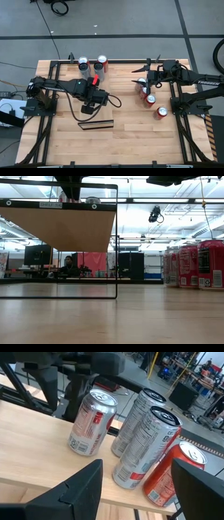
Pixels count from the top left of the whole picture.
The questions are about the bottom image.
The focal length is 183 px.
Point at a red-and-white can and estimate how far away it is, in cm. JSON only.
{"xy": [91, 423], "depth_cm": 33.0}
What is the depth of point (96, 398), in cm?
31.9
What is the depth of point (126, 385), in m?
1.001
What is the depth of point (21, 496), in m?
0.394
